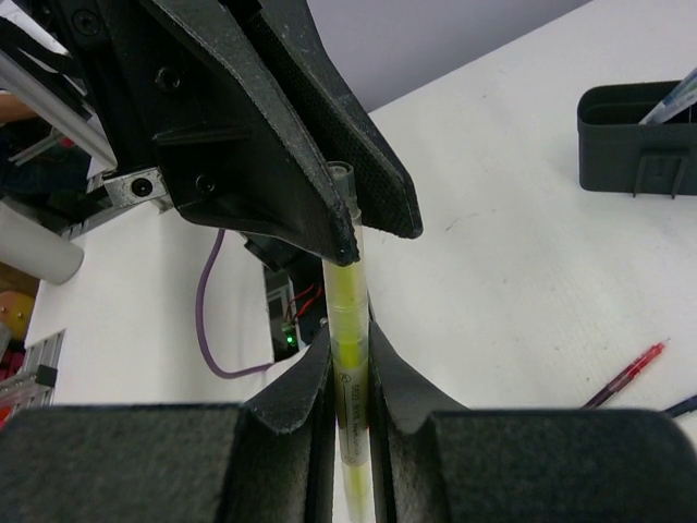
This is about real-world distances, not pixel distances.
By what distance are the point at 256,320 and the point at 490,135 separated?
0.386 meters

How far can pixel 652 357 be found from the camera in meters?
0.363

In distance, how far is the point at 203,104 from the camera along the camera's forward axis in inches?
4.76

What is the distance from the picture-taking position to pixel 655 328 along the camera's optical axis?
375 mm

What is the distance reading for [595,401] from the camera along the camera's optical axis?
362 mm

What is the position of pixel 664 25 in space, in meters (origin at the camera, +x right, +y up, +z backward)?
(0.381, 0.300, -0.524)

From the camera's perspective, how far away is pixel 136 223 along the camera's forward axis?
2.516 feet

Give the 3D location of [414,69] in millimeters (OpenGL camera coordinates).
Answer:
(90, 313, -671)

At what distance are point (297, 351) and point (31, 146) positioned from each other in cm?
125.2

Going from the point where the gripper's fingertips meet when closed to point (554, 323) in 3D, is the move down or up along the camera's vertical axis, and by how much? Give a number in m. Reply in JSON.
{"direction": "down", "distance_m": 0.035}

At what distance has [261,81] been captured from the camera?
9.3 centimetres

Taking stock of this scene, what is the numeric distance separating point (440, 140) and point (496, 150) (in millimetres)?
81

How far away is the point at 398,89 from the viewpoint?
69.3 centimetres

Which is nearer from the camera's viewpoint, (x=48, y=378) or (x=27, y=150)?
(x=48, y=378)

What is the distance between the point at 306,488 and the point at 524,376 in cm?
38.2

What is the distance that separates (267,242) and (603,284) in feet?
1.092

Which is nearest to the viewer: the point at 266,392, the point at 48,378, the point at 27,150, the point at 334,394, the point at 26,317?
the point at 266,392

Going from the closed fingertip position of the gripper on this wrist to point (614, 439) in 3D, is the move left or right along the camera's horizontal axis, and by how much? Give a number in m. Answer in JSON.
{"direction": "right", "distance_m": 0.021}

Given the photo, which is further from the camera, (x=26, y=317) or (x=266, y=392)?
(x=26, y=317)

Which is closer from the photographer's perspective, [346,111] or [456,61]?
[346,111]

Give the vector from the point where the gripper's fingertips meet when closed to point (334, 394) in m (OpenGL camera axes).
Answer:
(-0.004, -0.016, 0.037)

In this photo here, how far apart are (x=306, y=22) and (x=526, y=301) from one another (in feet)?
1.276

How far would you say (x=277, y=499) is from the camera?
54 mm

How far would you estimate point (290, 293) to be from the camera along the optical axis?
1.806 ft

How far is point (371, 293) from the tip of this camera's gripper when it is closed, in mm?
361

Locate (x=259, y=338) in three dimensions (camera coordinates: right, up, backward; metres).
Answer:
(-0.122, -0.088, -0.537)

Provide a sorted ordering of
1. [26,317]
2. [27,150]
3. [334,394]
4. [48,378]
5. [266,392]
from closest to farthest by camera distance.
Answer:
1. [266,392]
2. [334,394]
3. [48,378]
4. [27,150]
5. [26,317]
